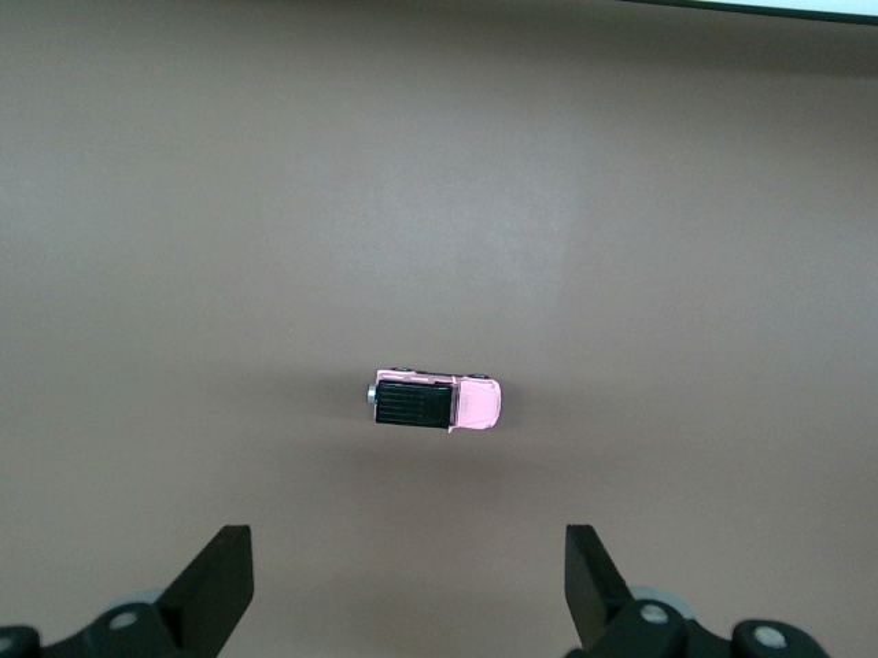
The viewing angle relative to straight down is 4°.
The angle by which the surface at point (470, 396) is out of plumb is 75°.
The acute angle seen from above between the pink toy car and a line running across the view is 5°.
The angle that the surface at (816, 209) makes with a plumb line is 90°.
